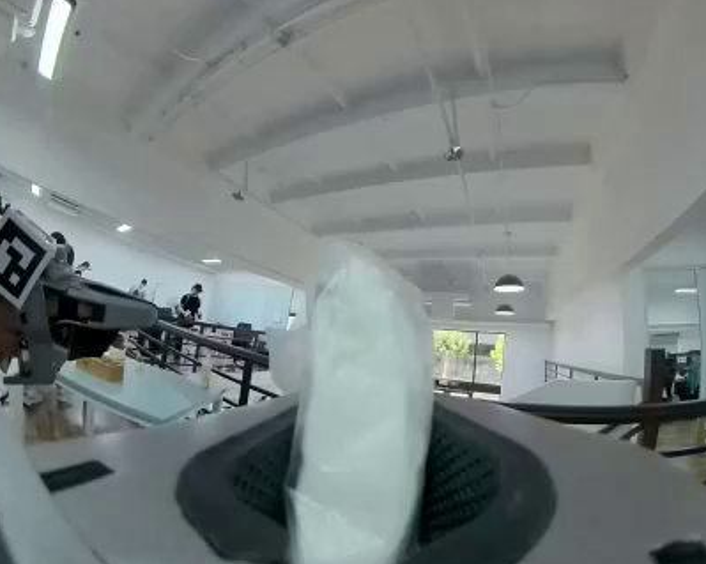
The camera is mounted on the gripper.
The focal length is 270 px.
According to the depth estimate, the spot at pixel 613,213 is 2.20 meters from the camera.
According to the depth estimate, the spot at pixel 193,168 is 3.98 meters from the camera.
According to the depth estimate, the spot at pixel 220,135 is 3.29 meters from the camera.
